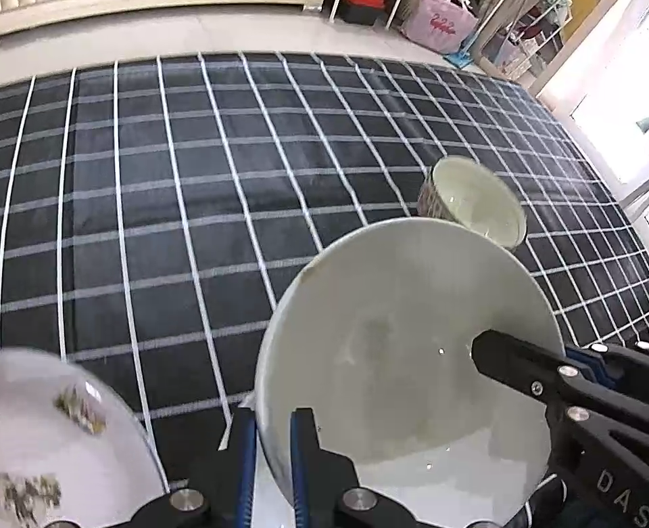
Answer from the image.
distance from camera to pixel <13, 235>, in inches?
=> 10.2 in
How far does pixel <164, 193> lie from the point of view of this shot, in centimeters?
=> 32.2 cm
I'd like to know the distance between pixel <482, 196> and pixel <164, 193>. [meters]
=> 0.298 m
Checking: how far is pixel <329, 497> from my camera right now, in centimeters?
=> 7.5 cm
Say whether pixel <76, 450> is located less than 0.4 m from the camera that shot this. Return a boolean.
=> true
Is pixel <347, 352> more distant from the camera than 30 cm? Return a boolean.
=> false
